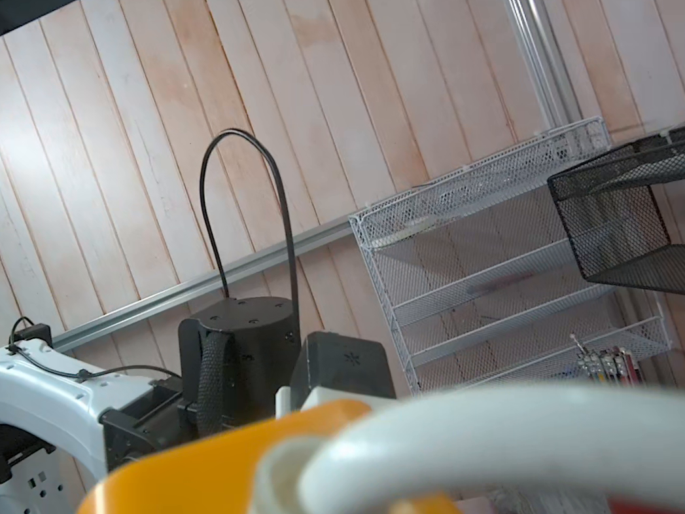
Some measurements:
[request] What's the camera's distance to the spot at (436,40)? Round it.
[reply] The z-distance from the camera to the spot at (436,40) is 73 cm.
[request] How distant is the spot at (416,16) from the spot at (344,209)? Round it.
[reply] The direct distance between the spot at (344,209) and the spot at (416,16) works out to 31 cm.
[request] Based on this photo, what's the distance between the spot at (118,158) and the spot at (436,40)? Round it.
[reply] Measured point to point, the spot at (118,158) and the spot at (436,40) are 55 cm apart.
